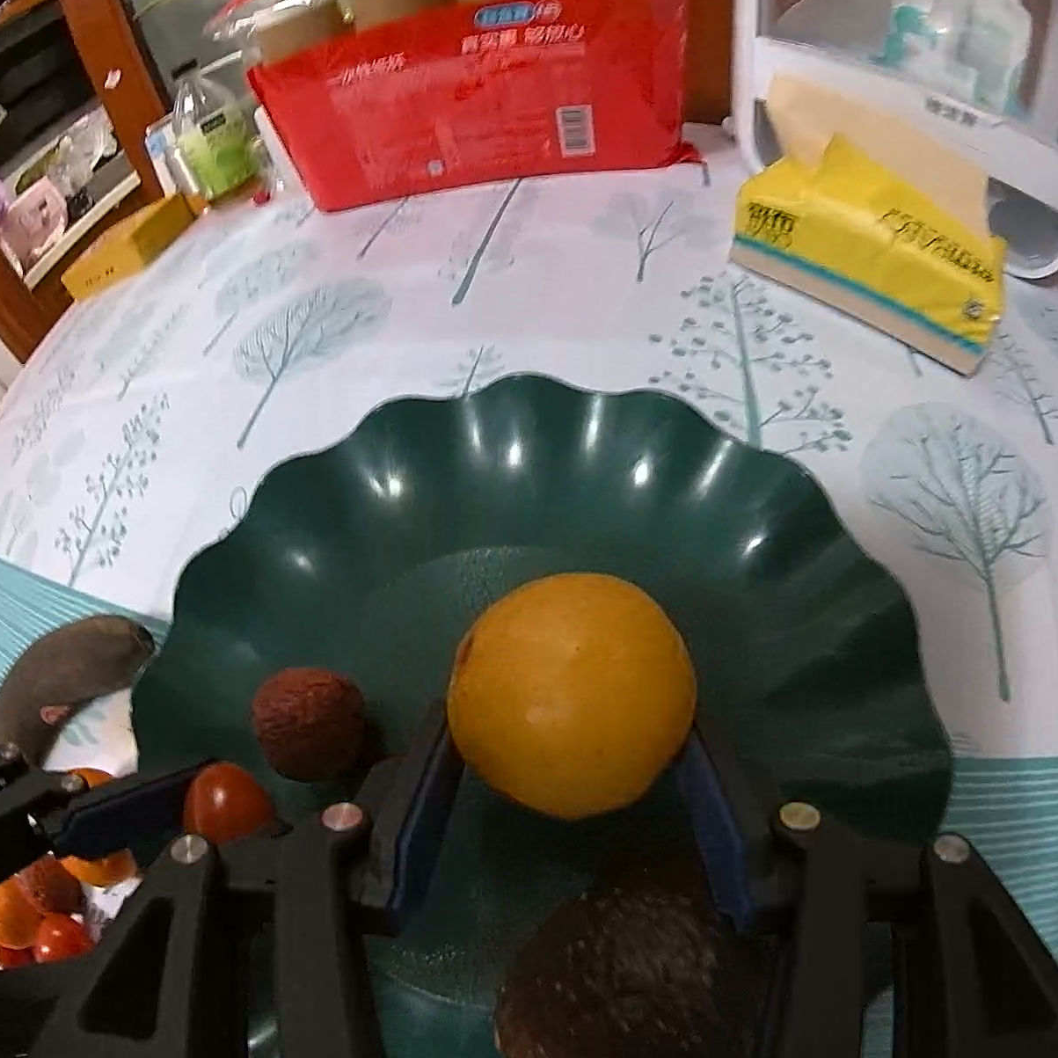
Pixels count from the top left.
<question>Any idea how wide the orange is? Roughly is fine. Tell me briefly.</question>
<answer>Approximately 0.05 m.</answer>
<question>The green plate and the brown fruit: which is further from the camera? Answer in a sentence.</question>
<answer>That would be the green plate.</answer>
